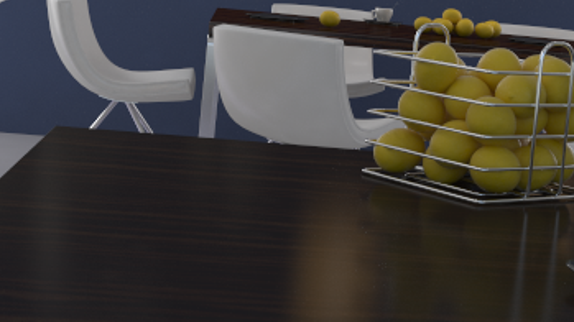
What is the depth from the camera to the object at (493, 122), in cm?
155.9
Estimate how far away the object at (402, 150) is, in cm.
165.3
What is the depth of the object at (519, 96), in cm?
158.6
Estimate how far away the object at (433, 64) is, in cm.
161.8
